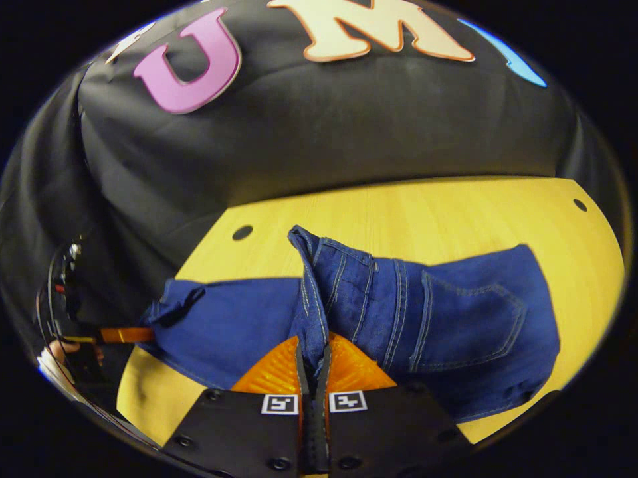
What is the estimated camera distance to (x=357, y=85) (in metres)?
0.337

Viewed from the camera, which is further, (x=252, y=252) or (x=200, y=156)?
(x=200, y=156)

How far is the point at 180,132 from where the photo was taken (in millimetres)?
448

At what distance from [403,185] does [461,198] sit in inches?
5.01

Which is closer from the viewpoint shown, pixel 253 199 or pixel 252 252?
pixel 252 252

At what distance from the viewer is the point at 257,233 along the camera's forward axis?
0.411 metres

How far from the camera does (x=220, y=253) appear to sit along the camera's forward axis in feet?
1.279

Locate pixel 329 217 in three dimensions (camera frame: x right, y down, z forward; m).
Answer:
(0.019, -0.044, 0.384)

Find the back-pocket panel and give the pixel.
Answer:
[470,325]

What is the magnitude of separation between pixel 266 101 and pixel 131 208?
704 mm

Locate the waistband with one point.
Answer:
(311, 299)

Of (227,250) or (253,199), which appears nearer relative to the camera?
(227,250)

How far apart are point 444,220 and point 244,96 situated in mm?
526

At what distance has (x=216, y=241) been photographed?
0.435 m

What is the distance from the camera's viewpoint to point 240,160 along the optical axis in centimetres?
51.2

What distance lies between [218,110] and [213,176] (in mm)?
224

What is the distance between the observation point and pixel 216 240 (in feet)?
1.438

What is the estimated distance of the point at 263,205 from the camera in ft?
1.717

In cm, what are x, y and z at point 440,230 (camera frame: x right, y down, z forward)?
(17.3, -1.5, 27.0)
